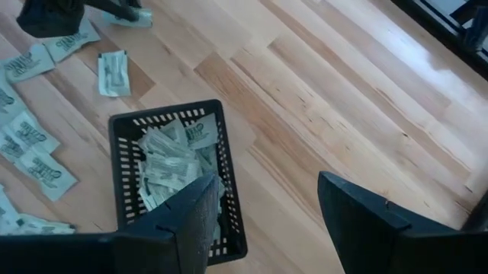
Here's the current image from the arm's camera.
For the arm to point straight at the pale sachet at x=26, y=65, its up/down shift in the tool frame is 0.032 m up.
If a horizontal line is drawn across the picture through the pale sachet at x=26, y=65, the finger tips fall below it.
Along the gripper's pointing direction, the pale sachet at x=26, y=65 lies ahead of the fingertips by 0.212 m.
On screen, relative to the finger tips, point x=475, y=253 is lower.
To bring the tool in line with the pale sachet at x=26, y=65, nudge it left.
